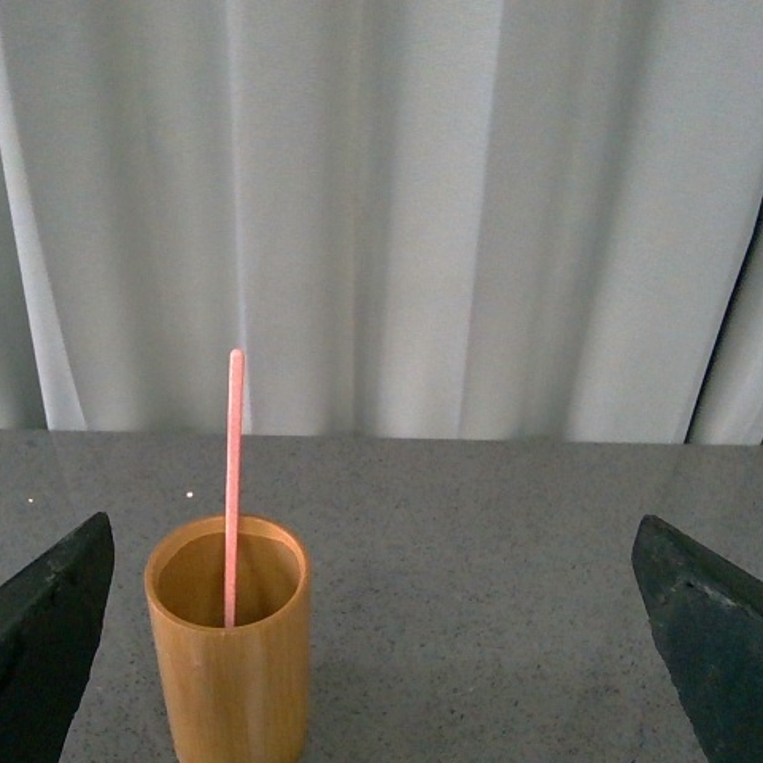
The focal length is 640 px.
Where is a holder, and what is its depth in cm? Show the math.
Pixel: (229, 665)
Opposite edges: (154, 639), (309, 639)
Span in pixels = 309 − 154 = 155 px
Physical span ≈ 7.5 cm
Depth = focal length × physical span ÷ span in pixels = 640 × 7.5 ÷ 155 = 31.0 cm
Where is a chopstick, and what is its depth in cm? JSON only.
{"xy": [232, 479], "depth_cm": 33.6}
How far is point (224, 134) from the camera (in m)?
0.526
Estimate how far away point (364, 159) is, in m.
0.534
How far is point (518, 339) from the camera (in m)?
0.585
